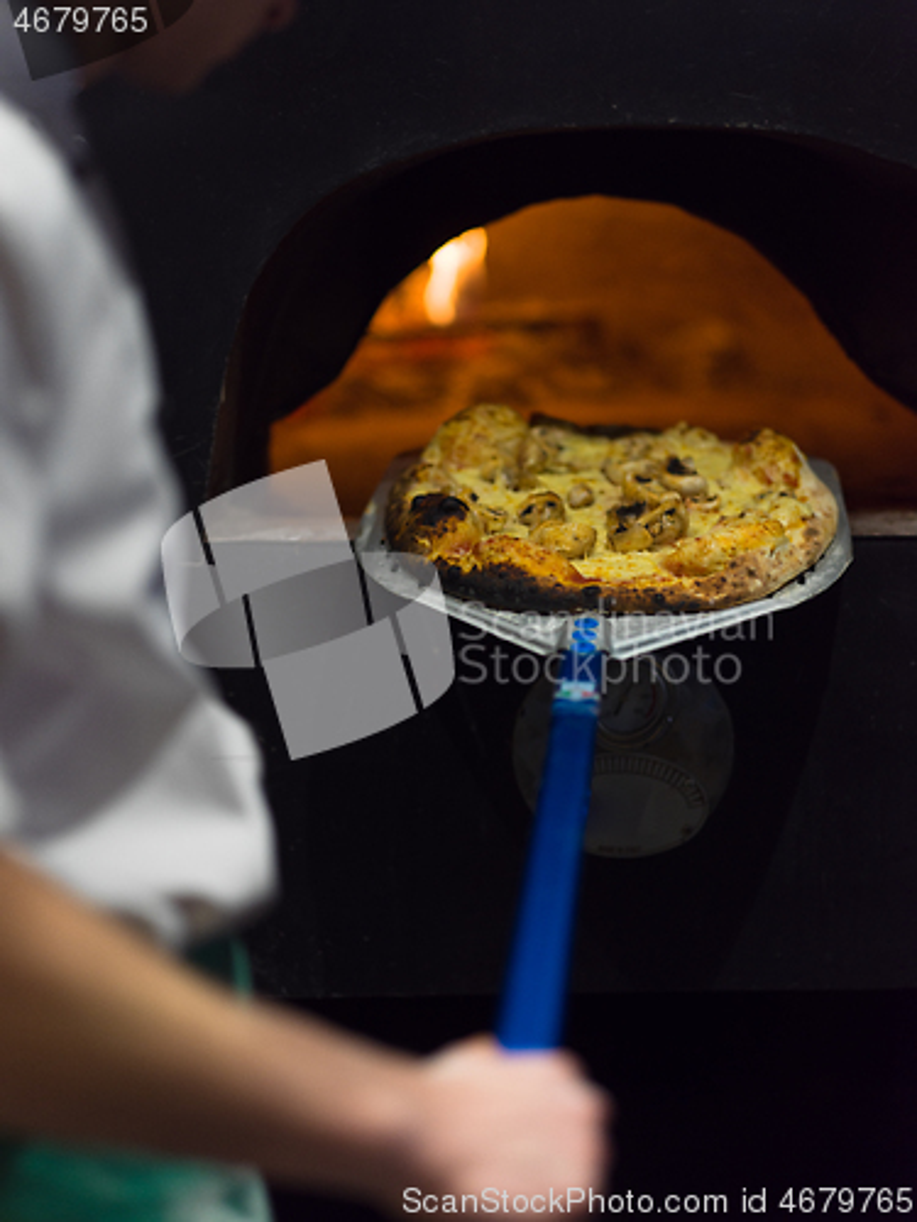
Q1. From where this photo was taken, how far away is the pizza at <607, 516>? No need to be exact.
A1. 108cm

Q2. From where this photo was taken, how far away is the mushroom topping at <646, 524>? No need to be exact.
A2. 105cm

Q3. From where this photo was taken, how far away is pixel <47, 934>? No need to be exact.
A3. 54cm

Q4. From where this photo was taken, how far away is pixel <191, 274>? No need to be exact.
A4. 106cm

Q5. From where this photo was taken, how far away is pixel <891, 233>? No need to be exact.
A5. 115cm

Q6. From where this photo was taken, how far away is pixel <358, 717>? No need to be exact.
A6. 109cm

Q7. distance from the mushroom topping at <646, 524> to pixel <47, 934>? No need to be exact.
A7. 59cm

